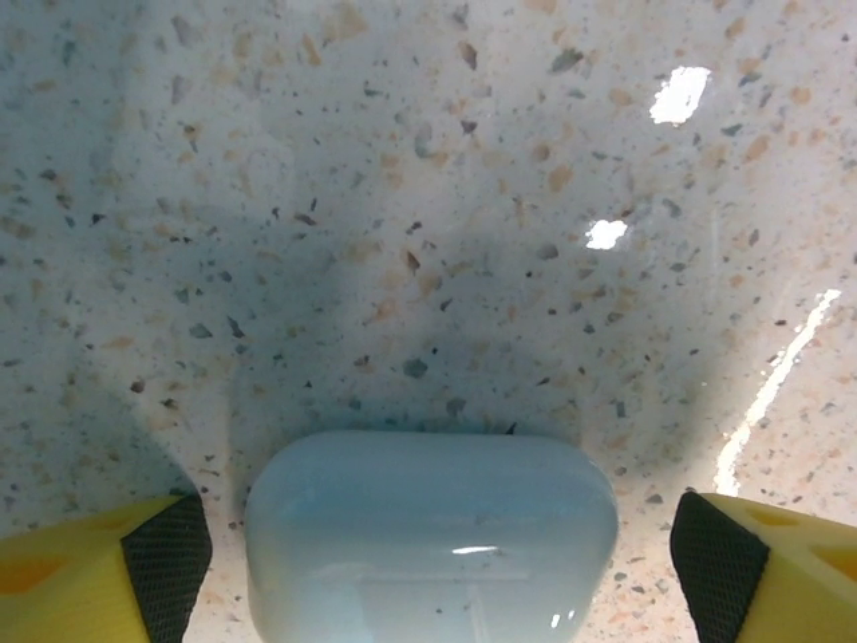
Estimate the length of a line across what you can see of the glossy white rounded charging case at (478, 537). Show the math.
Physical size ≈ 5.8 cm
Edges: (247, 537), (615, 537)
Apparent size = 615 − 247 = 368 px
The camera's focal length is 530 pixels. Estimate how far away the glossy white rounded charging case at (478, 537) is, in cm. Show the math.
Depth = focal length × physical size / apparent size = 530 × 5.8 / 368 = 8.4 cm
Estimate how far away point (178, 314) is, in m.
0.078
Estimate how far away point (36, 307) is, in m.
0.075
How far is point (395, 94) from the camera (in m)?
0.070
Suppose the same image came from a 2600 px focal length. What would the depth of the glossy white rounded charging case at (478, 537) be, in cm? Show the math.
Depth = focal length × physical size / apparent size = 2600 × 5.8 / 368 = 41.0 cm
